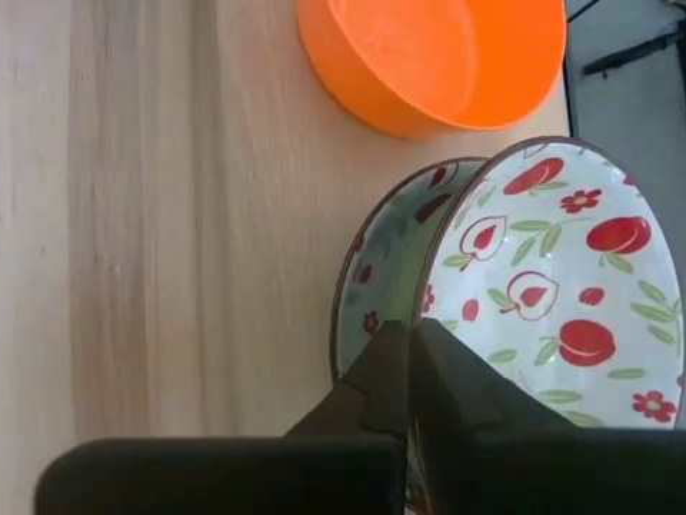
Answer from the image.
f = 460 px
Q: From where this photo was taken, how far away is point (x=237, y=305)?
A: ~210 mm.
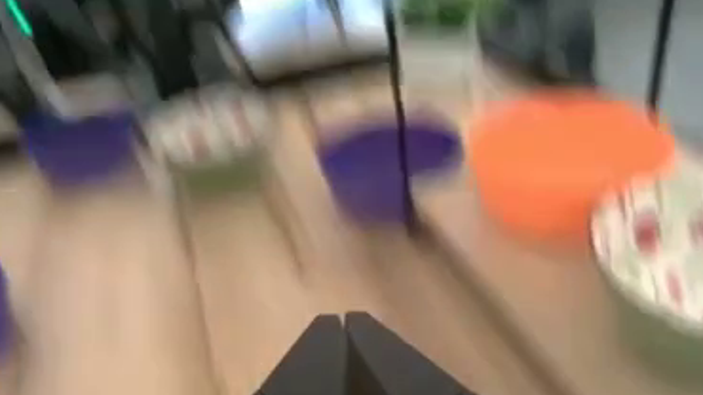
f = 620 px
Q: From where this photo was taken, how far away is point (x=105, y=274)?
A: ~470 mm.
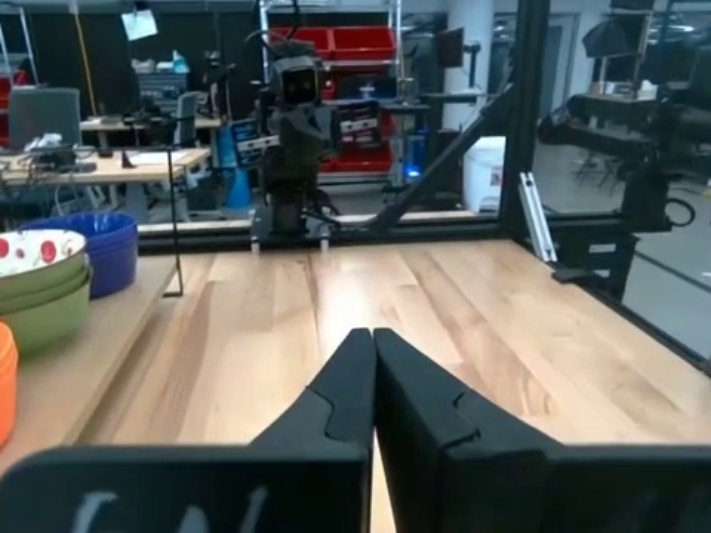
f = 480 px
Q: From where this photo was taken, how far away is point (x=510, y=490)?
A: ~42 mm.
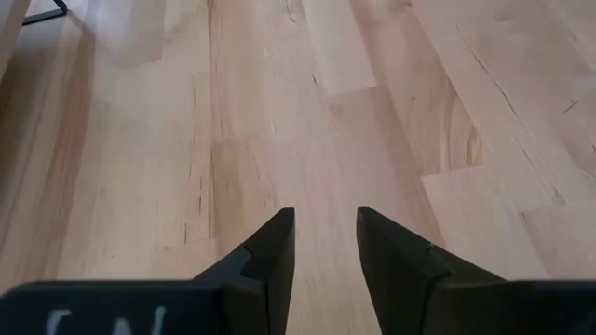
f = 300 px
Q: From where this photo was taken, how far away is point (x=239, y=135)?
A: ~232 mm.
